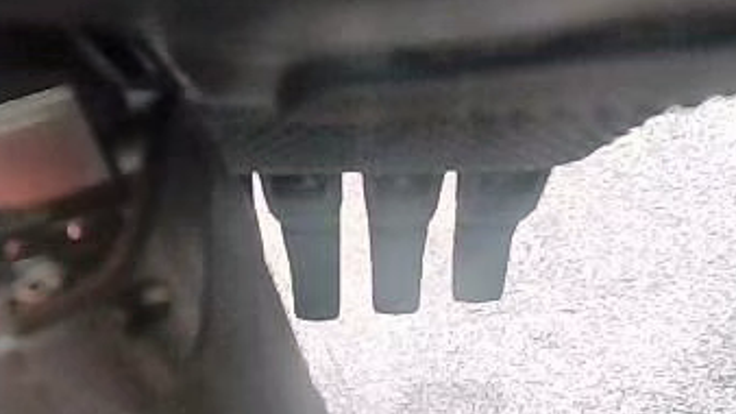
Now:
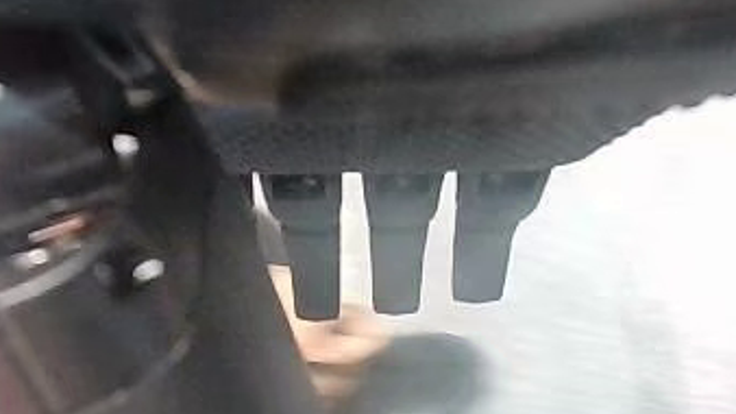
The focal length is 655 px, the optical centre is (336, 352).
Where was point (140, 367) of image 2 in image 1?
moved
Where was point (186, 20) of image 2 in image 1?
on the gripper
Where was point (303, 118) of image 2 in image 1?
on the gripper
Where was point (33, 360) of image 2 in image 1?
moved
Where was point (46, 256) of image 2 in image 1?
moved
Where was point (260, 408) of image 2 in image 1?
on the gripper
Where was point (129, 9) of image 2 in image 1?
on the gripper
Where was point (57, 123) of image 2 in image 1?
on the gripper
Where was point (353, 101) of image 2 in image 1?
on the gripper
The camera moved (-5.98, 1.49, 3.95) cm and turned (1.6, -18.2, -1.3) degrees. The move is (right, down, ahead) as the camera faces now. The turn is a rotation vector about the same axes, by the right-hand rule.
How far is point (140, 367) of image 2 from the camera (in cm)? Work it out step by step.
Match in image 1: it moved, so can't triangulate
Depth ≈ 7.3 cm
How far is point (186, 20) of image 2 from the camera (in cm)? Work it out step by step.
Match in image 1: it moves with the camera, so can't triangulate
Depth ≈ 5.3 cm
